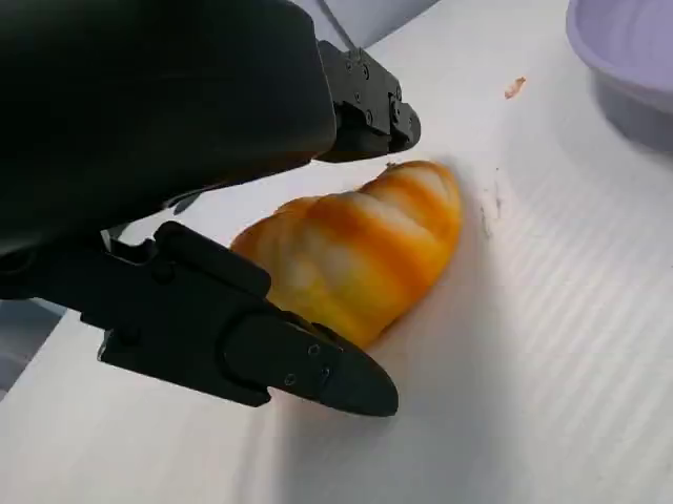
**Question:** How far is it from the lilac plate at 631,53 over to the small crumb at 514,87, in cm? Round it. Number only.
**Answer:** 6

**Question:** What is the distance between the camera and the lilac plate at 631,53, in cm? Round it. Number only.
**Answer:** 15

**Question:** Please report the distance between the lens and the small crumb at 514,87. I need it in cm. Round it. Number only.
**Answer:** 20

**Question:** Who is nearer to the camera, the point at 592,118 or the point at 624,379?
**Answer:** point at 624,379

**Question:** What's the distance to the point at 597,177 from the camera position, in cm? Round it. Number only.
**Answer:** 13

